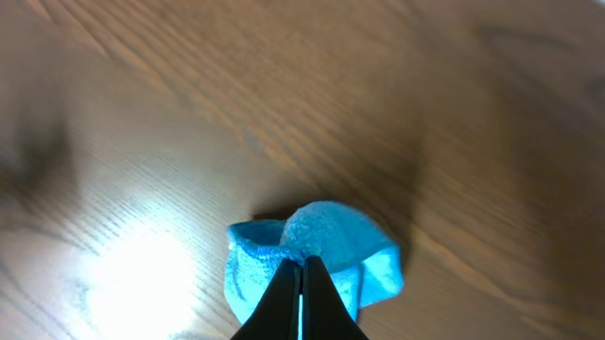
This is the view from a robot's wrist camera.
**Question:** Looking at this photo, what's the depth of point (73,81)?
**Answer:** Depth: 322 millimetres.

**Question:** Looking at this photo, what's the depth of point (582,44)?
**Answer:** Depth: 332 millimetres.

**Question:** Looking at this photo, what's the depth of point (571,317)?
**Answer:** Depth: 318 millimetres.

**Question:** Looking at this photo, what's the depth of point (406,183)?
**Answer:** Depth: 322 millimetres.

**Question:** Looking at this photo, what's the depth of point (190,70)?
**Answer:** Depth: 325 millimetres.

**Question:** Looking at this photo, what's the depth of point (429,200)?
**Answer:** Depth: 321 millimetres.

